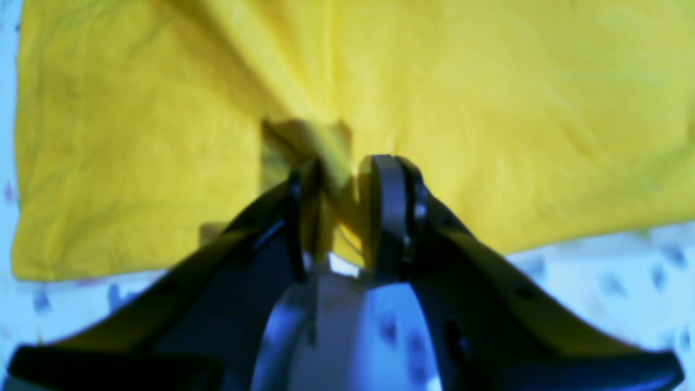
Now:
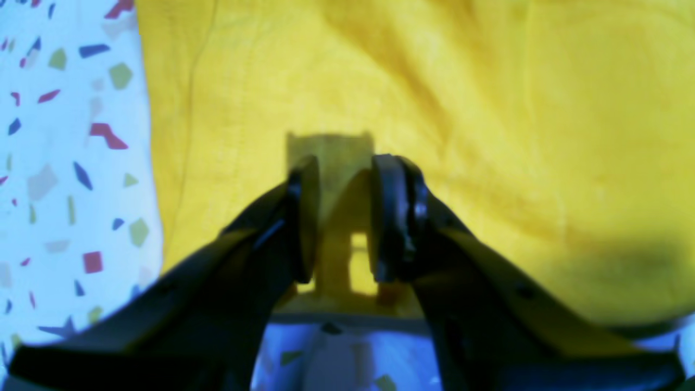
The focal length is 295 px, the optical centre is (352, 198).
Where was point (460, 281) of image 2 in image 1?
on the gripper
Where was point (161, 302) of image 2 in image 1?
on the gripper
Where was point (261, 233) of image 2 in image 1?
on the gripper
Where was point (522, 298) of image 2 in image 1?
on the gripper
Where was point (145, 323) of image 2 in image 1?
on the gripper
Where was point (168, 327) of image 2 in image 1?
on the gripper
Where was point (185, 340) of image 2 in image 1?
on the gripper
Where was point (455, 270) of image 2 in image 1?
on the gripper
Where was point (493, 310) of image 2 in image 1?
on the gripper
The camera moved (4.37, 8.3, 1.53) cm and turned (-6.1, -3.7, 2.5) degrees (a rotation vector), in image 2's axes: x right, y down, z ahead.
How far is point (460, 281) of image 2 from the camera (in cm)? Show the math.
In image 1: it moves with the camera, so can't triangulate
Estimated depth ≈ 7.4 cm
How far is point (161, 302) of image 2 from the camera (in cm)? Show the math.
In image 1: it moves with the camera, so can't triangulate
Estimated depth ≈ 5.7 cm
